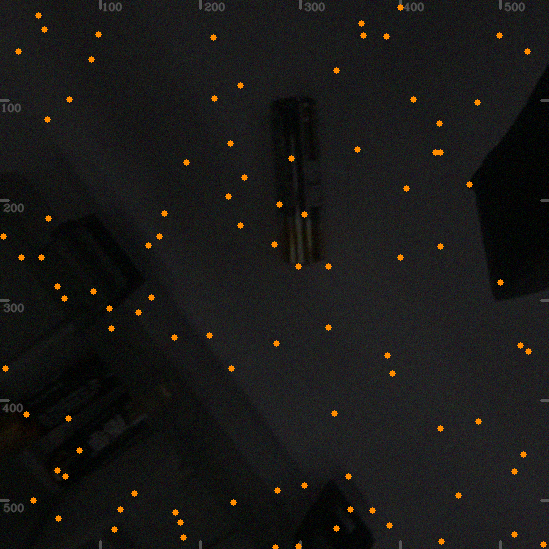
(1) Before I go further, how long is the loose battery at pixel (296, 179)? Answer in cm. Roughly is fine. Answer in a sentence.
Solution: A ruler laid along the loose battery at pixel (296, 179) would read about 5 cm.
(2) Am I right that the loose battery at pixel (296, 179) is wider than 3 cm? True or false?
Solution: False.
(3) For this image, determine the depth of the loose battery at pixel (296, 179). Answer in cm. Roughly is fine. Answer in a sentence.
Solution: The loose battery at pixel (296, 179) sits 15 cm from the camera.
